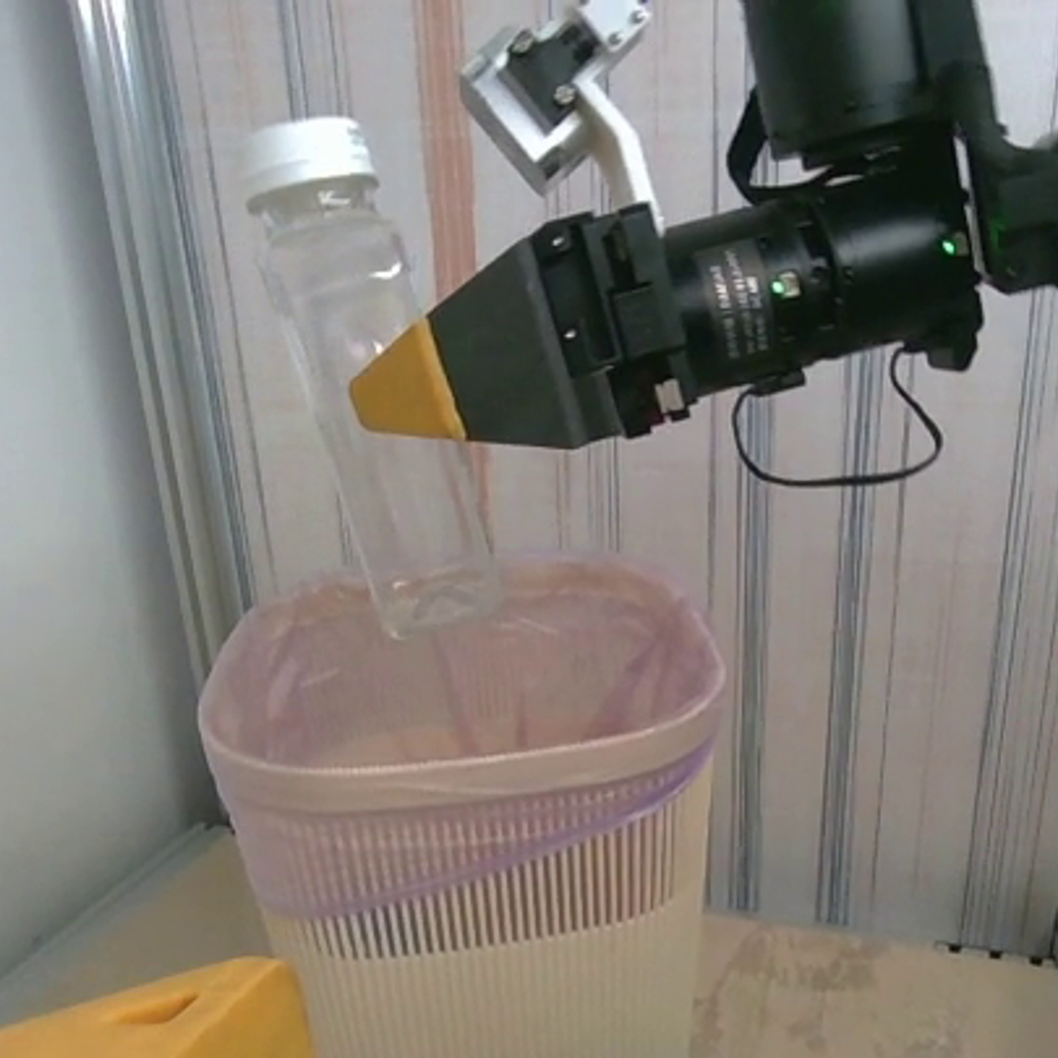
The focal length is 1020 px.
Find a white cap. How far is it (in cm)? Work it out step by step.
Pixel: (309, 150)
Endpoints: (244, 171), (367, 145)
Size in pixels = sqrt((367 - 244)**2 + (171 - 145)**2) = 126 px
Actual size ~ 3.7 cm
Distance = focal length * actual size / size in pixels = 1020 * 3.7 / 126 = 30.0 cm
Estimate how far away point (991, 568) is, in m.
0.716
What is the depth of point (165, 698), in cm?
93.8
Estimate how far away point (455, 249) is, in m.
0.738
